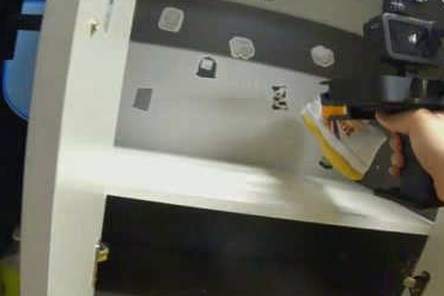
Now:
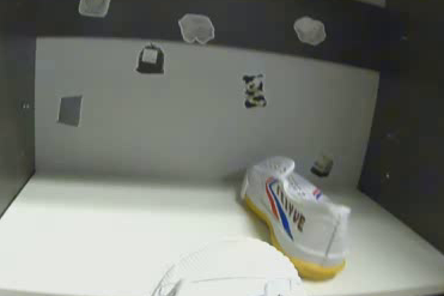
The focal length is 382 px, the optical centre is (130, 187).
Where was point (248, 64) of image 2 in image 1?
[276, 77]
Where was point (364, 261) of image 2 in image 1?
[358, 206]
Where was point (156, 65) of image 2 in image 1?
[210, 71]
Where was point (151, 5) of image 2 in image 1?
[210, 27]
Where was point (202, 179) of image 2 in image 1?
[236, 160]
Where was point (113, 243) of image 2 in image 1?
[186, 177]
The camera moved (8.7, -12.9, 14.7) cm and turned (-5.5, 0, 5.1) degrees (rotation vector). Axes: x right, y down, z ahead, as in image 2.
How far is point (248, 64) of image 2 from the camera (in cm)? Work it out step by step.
In image 1: (276, 77)
Lens distortion: too large to triangulate
Depth by eye ≈ 48.3 cm
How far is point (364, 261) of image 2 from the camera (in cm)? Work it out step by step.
In image 1: (358, 206)
Lens distortion: too large to triangulate
Depth by eye ≈ 33.0 cm
